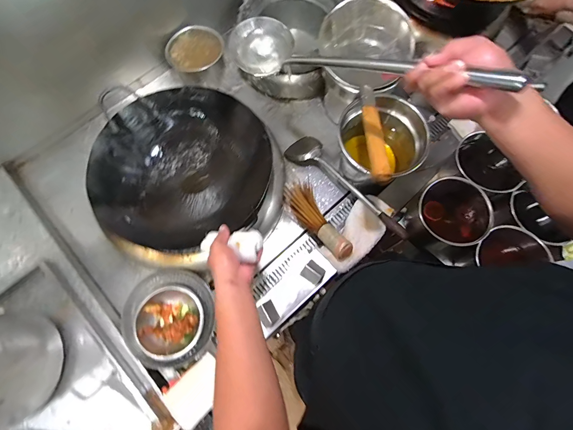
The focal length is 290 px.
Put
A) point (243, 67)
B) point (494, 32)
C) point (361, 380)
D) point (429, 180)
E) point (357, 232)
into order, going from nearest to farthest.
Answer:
point (361, 380) → point (243, 67) → point (357, 232) → point (429, 180) → point (494, 32)

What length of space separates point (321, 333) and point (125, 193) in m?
0.600

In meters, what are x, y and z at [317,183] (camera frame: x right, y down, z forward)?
(0.099, -0.099, 0.919)

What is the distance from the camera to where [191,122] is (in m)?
0.833

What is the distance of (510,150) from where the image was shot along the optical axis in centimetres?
40.3

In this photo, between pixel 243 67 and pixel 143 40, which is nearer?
pixel 243 67

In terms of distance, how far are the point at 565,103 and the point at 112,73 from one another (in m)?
1.556

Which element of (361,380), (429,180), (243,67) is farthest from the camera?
(429,180)

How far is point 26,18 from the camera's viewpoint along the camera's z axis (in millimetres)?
740

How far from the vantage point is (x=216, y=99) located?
748mm

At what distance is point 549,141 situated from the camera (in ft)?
1.221

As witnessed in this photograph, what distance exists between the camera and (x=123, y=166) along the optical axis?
2.490 ft

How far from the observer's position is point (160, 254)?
0.749 meters

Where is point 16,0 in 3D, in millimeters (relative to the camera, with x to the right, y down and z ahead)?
(-656, -521, 712)

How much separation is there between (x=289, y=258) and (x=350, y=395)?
1.910 feet

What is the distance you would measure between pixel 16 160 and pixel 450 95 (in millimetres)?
1167

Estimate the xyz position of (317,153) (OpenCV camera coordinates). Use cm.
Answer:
(9.6, -18.6, 89.1)

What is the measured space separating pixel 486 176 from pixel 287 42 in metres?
0.639

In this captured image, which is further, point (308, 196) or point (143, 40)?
point (143, 40)

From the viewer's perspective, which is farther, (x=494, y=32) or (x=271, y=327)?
(x=494, y=32)

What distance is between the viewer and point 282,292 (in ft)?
2.734

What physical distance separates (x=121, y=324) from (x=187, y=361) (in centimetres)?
20.0

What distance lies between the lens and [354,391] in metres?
0.310
